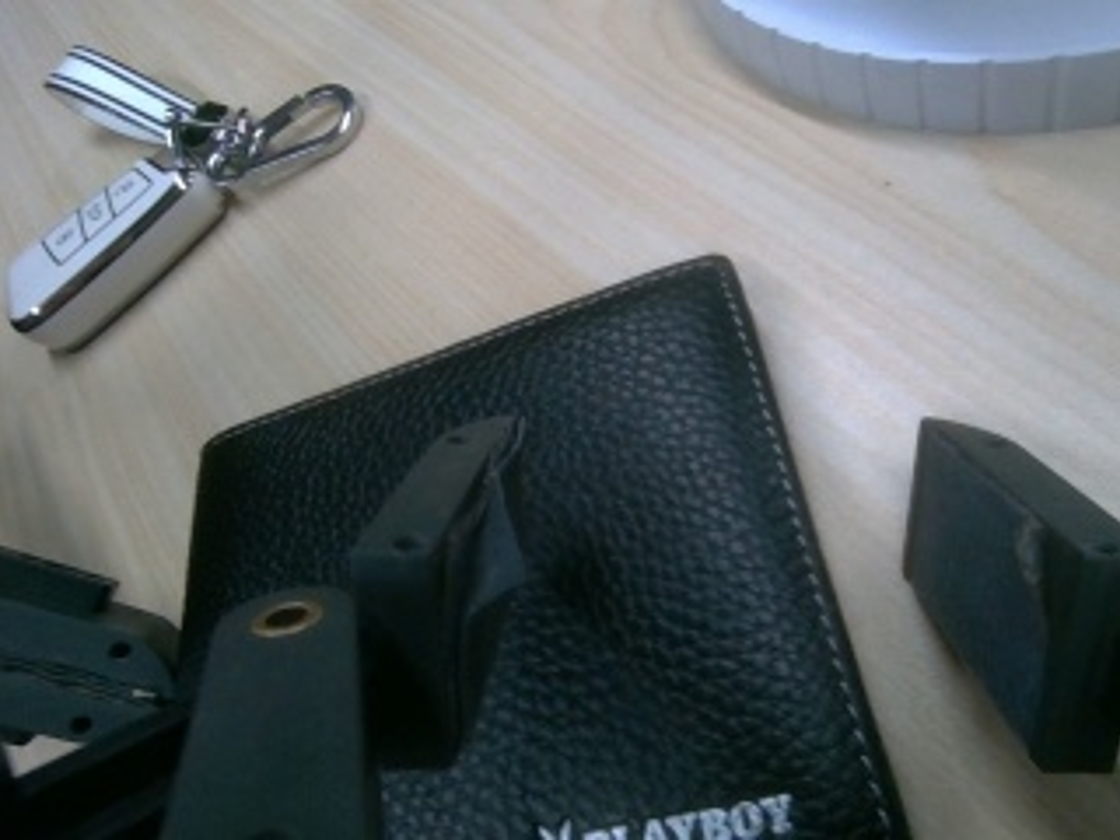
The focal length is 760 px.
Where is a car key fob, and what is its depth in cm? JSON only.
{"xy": [103, 253], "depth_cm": 20.2}
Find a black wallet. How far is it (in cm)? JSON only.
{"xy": [677, 726], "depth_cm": 10.2}
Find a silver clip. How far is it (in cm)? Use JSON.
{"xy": [232, 152], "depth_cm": 21.0}
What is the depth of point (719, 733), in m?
0.10
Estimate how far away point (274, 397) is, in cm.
17.6
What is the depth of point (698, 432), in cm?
11.9
